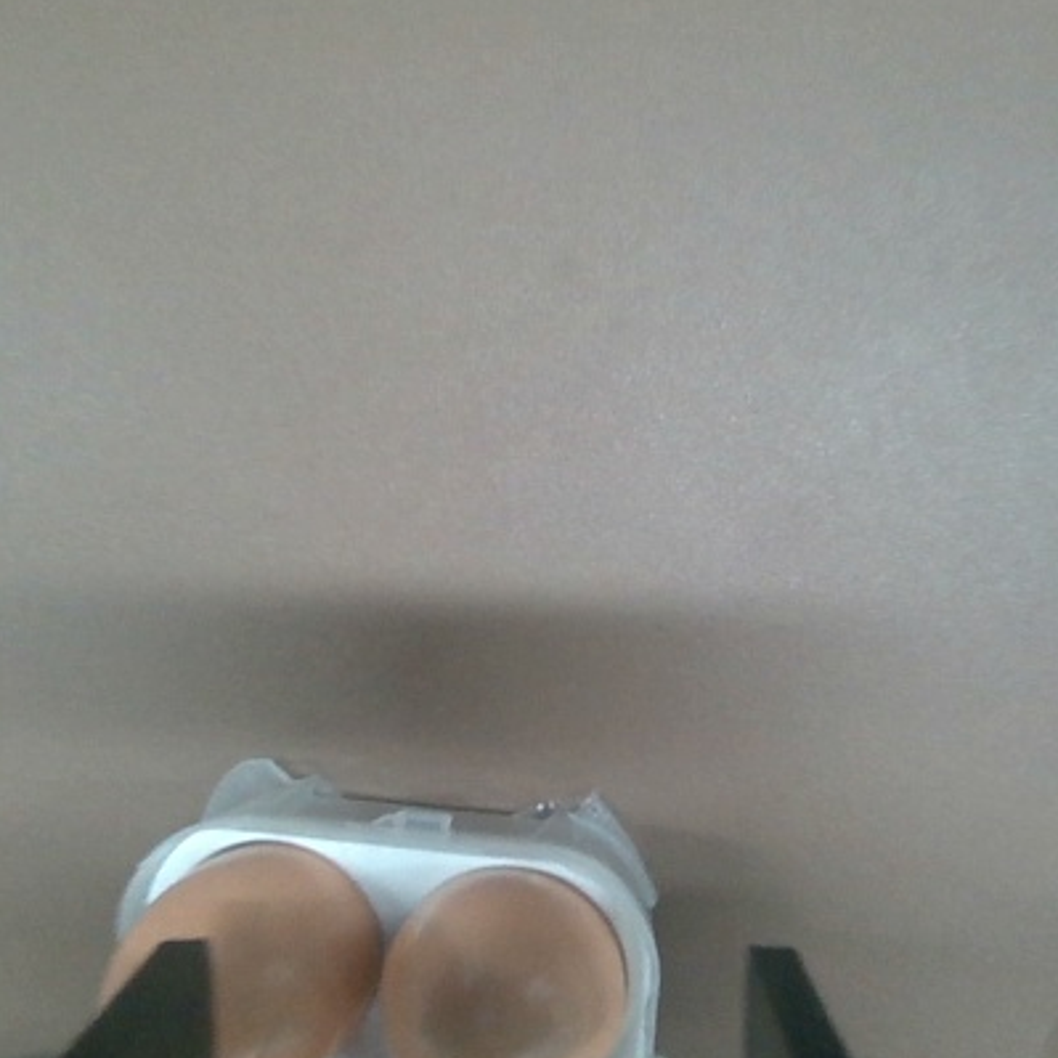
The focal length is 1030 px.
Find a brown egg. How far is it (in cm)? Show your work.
Position in the image: (505, 969)
Edge pixels: (380, 995), (624, 995)
Size in pixels = 624 - 380 = 244 px
Real size ≈ 4.1 cm
Depth = focal length × real size / size in pixels = 1030 × 4.1 / 244 = 17.3 cm
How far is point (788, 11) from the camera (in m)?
0.20
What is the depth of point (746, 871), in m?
0.21
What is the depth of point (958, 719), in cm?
20.8
